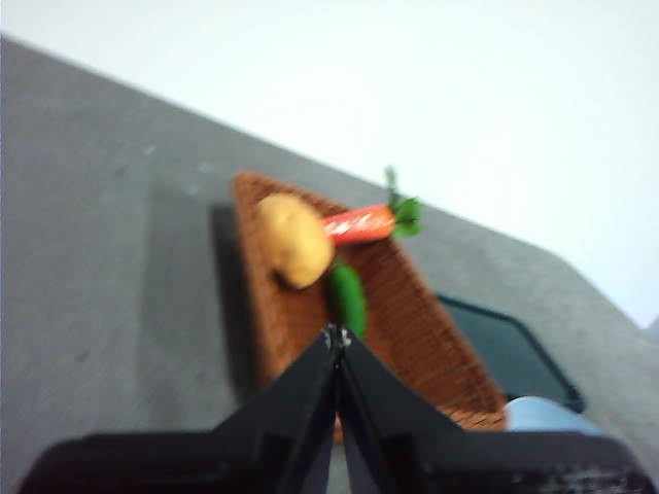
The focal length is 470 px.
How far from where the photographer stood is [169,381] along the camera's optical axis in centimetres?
29.6

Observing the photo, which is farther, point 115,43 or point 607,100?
point 607,100

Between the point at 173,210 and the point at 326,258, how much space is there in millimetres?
163

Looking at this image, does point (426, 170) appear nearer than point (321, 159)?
No

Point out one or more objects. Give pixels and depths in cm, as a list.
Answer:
- round yellow-brown fruit (290, 240): 40.6 cm
- red-orange carrot (357, 222): 50.0 cm

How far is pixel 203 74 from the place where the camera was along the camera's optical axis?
2.285 feet

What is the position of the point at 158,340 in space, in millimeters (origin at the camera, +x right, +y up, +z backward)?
(-122, -63, -319)

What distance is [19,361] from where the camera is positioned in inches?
10.14

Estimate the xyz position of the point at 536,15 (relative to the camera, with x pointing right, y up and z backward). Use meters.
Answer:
(0.338, 0.394, -0.797)

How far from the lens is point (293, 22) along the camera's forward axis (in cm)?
69.3

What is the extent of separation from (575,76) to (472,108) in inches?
8.18

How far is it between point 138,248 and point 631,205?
1155 mm

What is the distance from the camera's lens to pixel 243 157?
0.675m

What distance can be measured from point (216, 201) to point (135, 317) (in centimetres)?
22.4

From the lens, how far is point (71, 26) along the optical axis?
0.614 meters

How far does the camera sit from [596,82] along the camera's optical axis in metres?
0.909

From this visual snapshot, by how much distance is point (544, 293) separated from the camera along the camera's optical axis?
856mm

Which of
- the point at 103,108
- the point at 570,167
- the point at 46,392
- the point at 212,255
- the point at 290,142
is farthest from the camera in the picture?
the point at 570,167
